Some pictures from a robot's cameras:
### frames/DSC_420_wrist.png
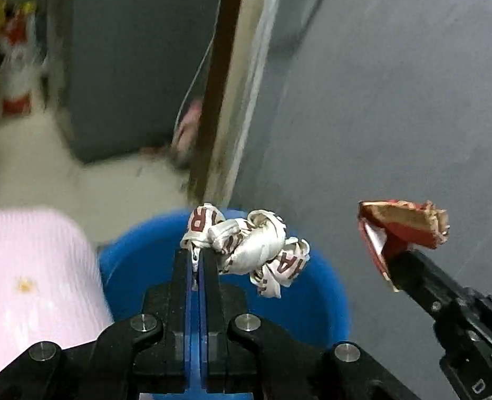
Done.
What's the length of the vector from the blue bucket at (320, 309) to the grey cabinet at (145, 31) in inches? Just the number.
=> 35.2
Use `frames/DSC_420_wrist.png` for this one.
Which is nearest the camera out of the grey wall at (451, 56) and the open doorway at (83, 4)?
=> grey wall
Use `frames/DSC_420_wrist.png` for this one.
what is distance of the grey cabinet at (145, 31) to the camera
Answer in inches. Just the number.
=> 33.5
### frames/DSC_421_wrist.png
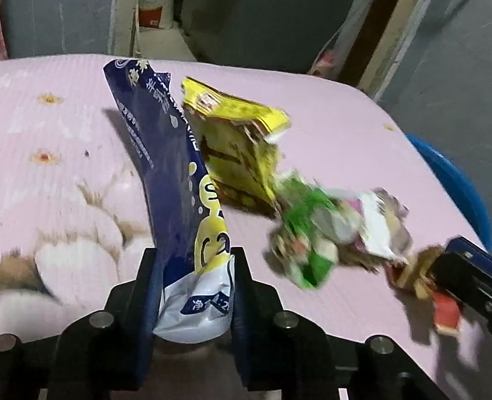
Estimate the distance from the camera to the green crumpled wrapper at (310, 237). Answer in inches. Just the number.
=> 5.3
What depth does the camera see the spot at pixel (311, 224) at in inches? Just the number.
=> 5.4
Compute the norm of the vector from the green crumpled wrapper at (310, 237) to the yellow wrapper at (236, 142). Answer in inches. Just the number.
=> 2.1
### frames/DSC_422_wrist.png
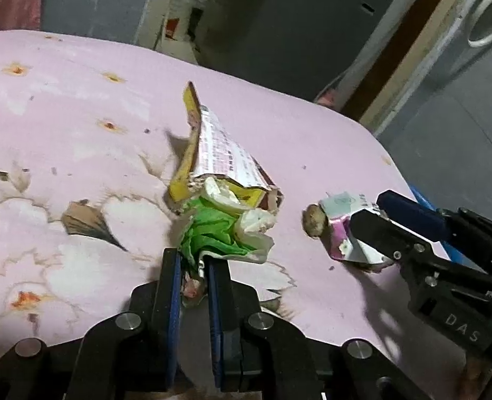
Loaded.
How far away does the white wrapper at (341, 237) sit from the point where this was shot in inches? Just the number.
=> 7.6
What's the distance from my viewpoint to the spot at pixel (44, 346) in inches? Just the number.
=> 2.4
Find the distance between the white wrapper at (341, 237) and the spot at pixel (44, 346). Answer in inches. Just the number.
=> 6.7
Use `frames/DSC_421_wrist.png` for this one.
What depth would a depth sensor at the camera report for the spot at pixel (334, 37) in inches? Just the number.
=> 42.8
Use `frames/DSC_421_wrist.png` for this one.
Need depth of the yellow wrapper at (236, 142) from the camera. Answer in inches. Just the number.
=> 5.8
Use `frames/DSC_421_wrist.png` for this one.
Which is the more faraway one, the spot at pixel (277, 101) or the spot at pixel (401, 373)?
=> spot at pixel (277, 101)
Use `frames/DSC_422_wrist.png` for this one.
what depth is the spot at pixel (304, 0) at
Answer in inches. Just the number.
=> 36.1
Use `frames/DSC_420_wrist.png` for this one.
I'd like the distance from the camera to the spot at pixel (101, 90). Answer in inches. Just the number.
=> 34.8
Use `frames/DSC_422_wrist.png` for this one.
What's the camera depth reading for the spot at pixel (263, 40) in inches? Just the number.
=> 39.9
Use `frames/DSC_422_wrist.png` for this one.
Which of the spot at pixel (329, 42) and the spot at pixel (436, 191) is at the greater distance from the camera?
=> spot at pixel (329, 42)
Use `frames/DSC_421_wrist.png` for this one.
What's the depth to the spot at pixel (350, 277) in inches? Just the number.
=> 6.2
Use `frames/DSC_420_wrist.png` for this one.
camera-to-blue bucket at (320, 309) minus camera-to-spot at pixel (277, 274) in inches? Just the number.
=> 8.4
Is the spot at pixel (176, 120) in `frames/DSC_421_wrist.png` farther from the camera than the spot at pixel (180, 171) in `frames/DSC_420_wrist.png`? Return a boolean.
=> false
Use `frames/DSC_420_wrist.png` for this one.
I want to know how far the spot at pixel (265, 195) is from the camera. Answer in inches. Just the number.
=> 38.4
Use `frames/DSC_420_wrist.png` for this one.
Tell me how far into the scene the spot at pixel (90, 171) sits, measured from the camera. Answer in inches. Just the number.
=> 40.7
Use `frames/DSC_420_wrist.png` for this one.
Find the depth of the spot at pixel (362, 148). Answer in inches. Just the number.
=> 26.4
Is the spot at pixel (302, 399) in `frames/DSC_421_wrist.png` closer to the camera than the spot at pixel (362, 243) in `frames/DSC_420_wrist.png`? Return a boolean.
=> true
